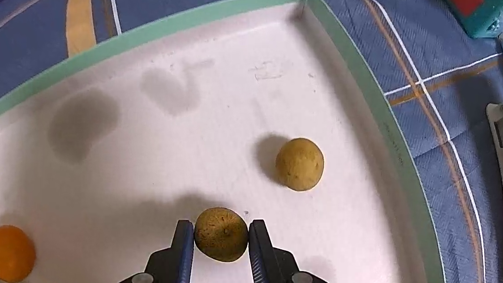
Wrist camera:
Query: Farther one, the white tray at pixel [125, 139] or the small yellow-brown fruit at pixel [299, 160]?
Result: the white tray
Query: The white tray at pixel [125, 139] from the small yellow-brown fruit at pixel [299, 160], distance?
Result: 4 inches
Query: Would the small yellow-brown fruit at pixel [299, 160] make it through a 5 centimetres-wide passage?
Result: yes
